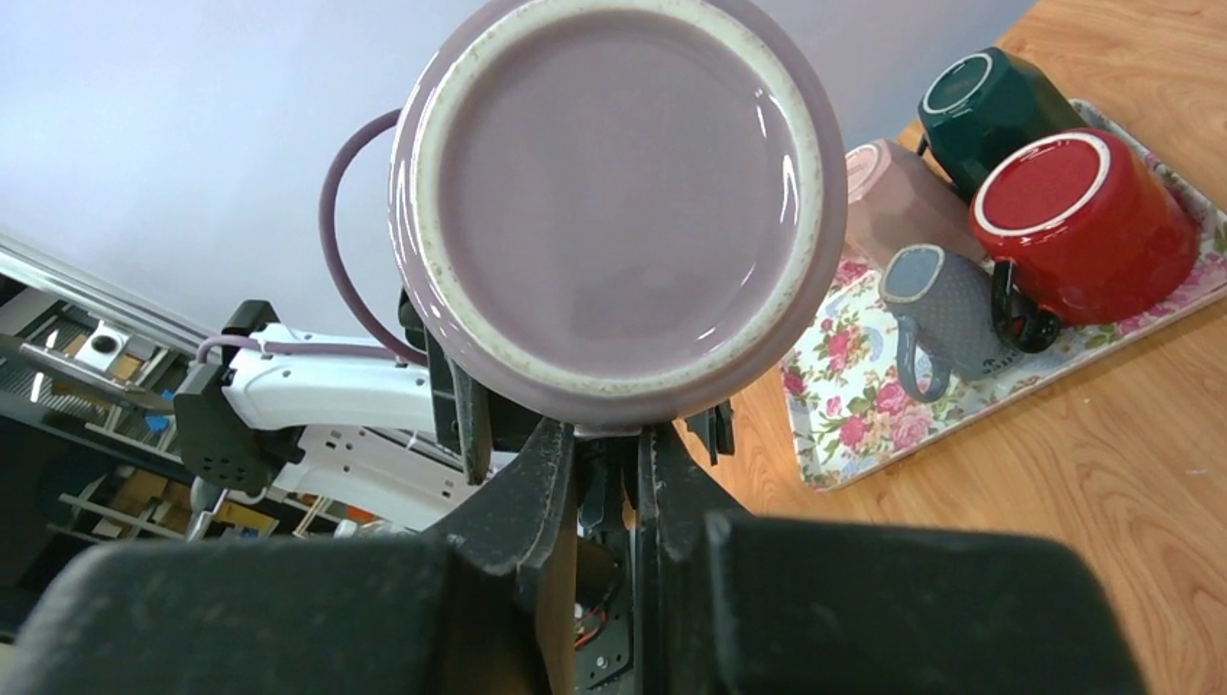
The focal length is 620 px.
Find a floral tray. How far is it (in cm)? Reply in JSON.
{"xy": [863, 426], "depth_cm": 48.2}
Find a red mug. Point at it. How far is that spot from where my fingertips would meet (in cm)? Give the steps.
Where the fingertips would meet: pixel (582, 419), depth: about 14.9 cm
Red mug: pixel (1084, 230), depth: about 32.5 cm
Ahead = object depth - fingertip depth = 32.5 - 14.9 = 17.6 cm
Right of the fingertips: about 25.8 cm
Down from the fingertips: about -7.8 cm
Straight-line distance = sqrt(ahead^2 + right^2 + down^2) = sqrt(17.6^2 + 25.8^2 + (-7.8)^2) = 32.2 cm
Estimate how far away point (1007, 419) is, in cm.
39.3
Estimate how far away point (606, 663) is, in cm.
57.6
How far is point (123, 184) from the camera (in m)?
0.696
